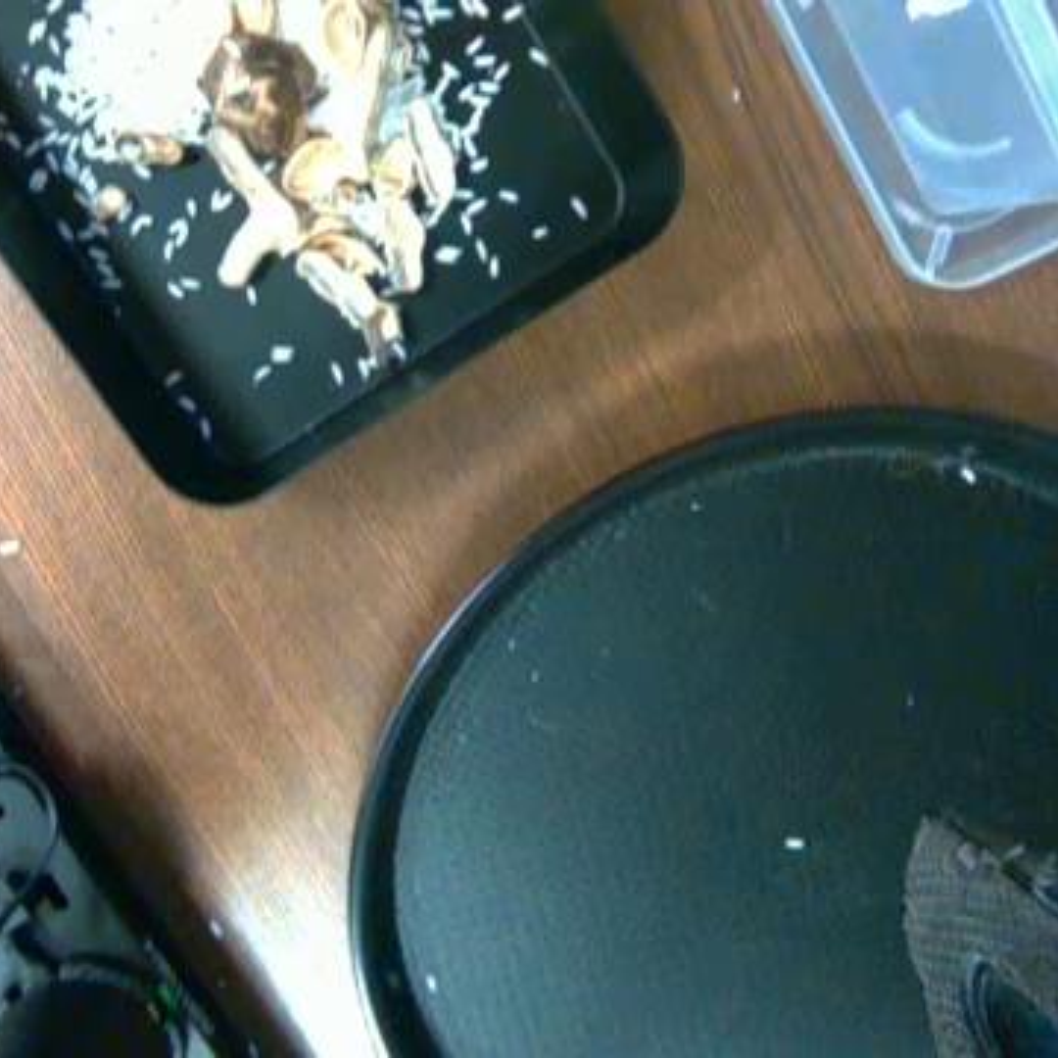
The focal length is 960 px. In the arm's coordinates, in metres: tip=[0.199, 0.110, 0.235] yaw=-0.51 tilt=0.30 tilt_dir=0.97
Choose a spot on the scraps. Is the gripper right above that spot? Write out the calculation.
Scraps: at (304, 148)
Going straight down, the gripper lands at: (431, 511)
Gap right in the picture ≈ -0.041 m
Gap up in the picture ≈ 0.119 m
Picture right, in the arm's axes = (cos(yaw), sin(yaw)) = (cos(-0.51), sin(-0.51)) = (0.873, -0.488)
Picture up, in the arm's axes = (-sin(yaw), cos(yaw)) = (0.488, 0.873)
Move = gap right × picture right + gap up × picture up = -0.041 × (0.873, -0.488) + 0.119 × (0.488, 0.873) = (0.022, 0.124) m
Goal = tip + move = (0.199, 0.110) + (0.022, 0.124) = (0.221, 0.234) m
Distance to move = √(0.022² + 0.124²) = 0.126 m
Lined up (within 0.02 m)? 0.126 ≥ 0.02, so no
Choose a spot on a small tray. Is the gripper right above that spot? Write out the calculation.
Small tray: at (186, 412)
Going straight down, the gripper lands at: (431, 511)
Gap right in the picture ≈ -0.084 m
Gap up in the picture ≈ 0.034 m
Picture right, in the arm's axes = (cos(yaw), sin(yaw)) = (cos(-0.51), sin(-0.51)) = (0.873, -0.488)
Picture up, in the arm's axes = (-sin(yaw), cos(yaw)) = (0.488, 0.873)
Move = gap right × picture right + gap up × picture up = -0.084 × (0.873, -0.488) + 0.034 × (0.488, 0.873) = (-0.057, 0.071) m
Goal = tip + move = (0.199, 0.110) + (-0.057, 0.071) = (0.142, 0.181) m
Distance to move = √((-0.057)² + 0.071²) = 0.091 m
Lined up (within 0.02 m)? 0.091 ≥ 0.02, so no
